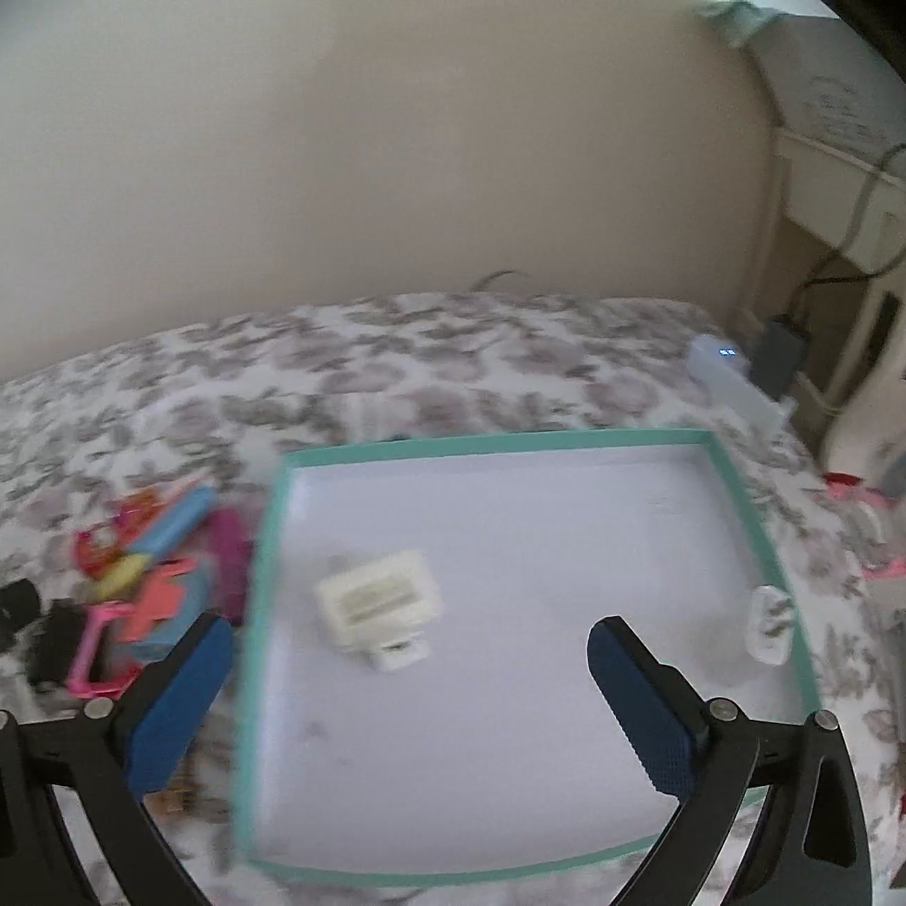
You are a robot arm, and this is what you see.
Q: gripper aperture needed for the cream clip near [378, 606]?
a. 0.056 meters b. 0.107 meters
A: a. 0.056 meters
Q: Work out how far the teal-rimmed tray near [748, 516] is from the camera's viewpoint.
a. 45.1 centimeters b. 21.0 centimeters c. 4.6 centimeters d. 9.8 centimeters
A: b. 21.0 centimeters
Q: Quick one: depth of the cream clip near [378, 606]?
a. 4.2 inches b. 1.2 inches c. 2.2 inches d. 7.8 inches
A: d. 7.8 inches
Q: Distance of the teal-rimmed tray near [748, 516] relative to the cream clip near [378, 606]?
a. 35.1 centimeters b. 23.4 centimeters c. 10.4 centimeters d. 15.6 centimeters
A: b. 23.4 centimeters
